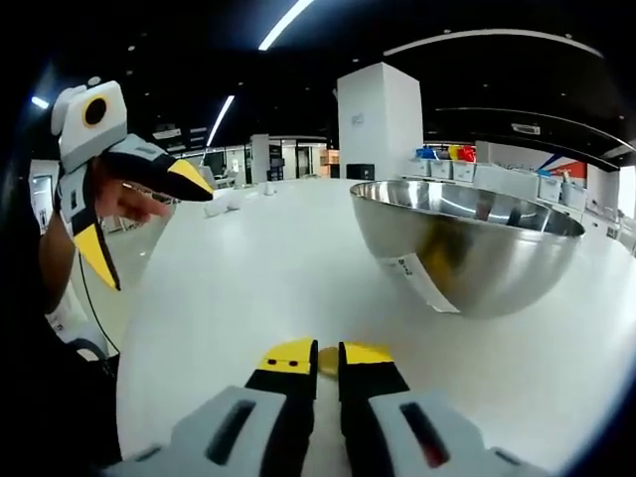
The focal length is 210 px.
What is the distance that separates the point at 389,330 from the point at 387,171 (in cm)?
289.7

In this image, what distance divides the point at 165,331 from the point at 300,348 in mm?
126

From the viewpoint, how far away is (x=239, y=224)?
1.388ft

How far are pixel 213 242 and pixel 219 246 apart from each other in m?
0.030

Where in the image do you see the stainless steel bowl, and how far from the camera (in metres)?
(468, 249), 0.070 metres

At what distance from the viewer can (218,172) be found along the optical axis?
5.958m

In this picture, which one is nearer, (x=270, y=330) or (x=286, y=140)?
(x=270, y=330)

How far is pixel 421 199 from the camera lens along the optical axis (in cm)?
20.4

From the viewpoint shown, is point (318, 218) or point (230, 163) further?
point (230, 163)

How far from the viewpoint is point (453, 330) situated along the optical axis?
125 mm

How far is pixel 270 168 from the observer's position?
19.937 feet

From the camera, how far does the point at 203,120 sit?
4267 mm

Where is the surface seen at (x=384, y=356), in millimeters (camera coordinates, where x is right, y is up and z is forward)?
(26, -53, 82)

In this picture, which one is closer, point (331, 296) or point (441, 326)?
point (441, 326)

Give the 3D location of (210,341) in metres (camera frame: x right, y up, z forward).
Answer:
(-0.086, -0.074, 0.122)

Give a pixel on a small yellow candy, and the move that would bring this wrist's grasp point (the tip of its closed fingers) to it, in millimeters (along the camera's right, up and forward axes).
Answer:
(328, 363), offset (-11, -18, -19)

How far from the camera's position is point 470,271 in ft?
0.245

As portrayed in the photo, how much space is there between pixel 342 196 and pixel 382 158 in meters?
2.357

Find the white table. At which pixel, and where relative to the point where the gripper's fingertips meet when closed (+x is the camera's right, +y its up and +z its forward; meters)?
[248,267], offset (-0.105, 0.022, 0.106)

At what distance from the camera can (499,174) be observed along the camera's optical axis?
3.121 feet
